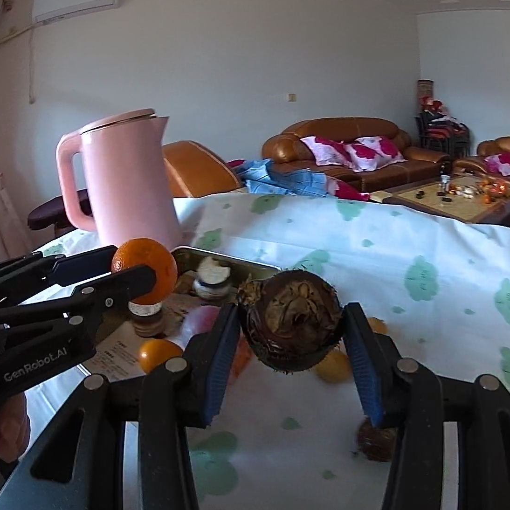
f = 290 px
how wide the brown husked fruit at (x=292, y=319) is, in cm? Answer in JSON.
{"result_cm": 4.0}
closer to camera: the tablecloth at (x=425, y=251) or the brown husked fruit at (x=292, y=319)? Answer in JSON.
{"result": "brown husked fruit"}
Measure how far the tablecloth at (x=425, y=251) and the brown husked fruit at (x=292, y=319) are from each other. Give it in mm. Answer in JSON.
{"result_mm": 293}
